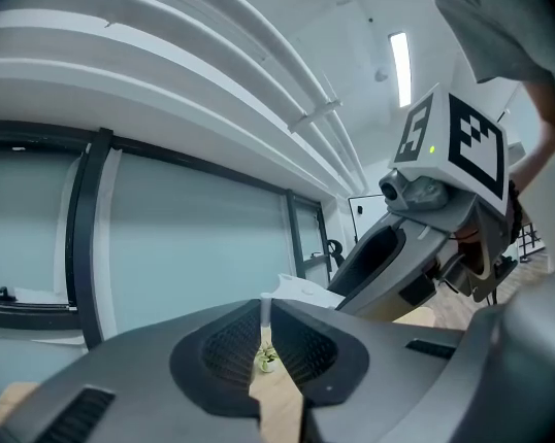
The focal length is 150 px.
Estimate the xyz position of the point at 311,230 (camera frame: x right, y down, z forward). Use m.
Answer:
(0.468, 0.122, 2.146)

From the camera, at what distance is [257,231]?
1.316m

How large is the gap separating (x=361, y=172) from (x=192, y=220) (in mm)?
2179

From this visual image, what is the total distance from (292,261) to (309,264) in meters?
0.322

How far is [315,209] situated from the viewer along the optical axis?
2.361 meters

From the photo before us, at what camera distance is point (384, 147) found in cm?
263.2

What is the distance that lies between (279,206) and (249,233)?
21.56 inches

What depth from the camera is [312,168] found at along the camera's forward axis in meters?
1.733

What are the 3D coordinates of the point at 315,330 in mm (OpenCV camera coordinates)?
(20, 55, 69)

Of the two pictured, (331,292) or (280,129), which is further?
(280,129)

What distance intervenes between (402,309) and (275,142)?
133.2 cm

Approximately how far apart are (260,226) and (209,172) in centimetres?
61.5

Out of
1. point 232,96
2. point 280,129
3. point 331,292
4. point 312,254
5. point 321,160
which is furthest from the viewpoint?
point 312,254

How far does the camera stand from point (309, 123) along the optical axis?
3.306 ft

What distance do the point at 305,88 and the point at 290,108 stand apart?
0.588 feet

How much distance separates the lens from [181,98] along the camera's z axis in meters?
0.588

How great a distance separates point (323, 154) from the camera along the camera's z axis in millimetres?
1475

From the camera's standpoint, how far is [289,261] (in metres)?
1.588

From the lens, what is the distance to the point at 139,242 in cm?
61.8

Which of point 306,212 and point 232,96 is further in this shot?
point 306,212

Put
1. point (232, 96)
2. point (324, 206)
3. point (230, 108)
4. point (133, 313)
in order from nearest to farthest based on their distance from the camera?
1. point (133, 313)
2. point (232, 96)
3. point (230, 108)
4. point (324, 206)

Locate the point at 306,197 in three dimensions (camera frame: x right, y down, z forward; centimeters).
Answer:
(40.5, -33.4, 210.9)
